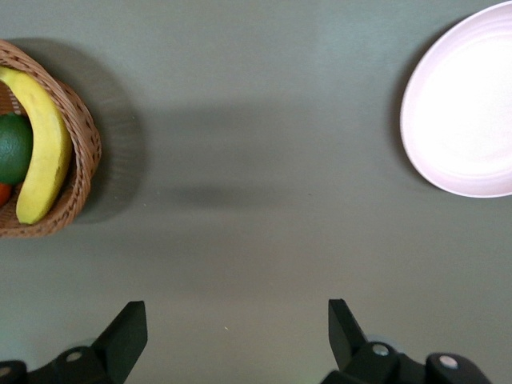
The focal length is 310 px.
Based on the wrist camera, what up or down move of the end effector aligns it with the banana seen at <40, 153>? (in metres) Answer: up: 0.08 m
Based on the wrist camera, what up or down move of the end effector aligns it with the pink plate seen at <472, 112>? (in metres) Answer: up: 0.13 m
Could you tell me how far to the left or right the banana seen at <40, 153> is from the fingers? (in metres) Answer: left: 0.25 m
